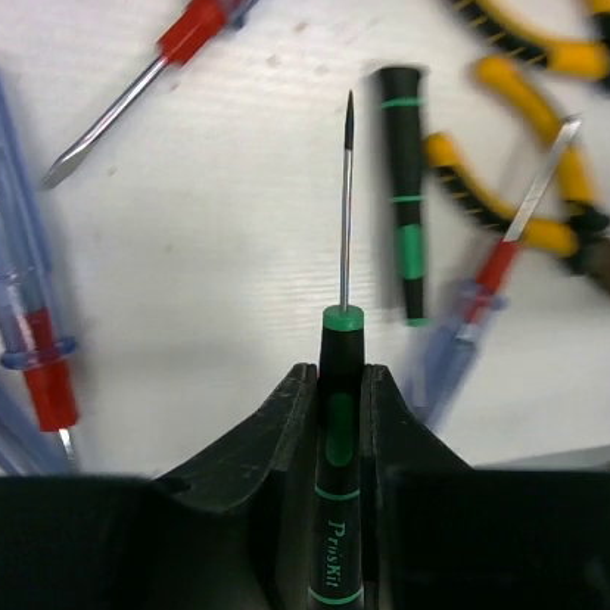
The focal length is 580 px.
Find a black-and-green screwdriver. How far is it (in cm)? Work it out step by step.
Pixel: (336, 597)
Edges: (320, 361), (364, 361)
Apparent size = 364 - 320 = 44 px
Physical size ≈ 1.1 cm
Depth = focal length · physical size / apparent size = 580 · 1.1 / 44 = 14.5 cm
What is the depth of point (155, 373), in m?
0.21
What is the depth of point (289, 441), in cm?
9.3
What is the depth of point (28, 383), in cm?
18.7
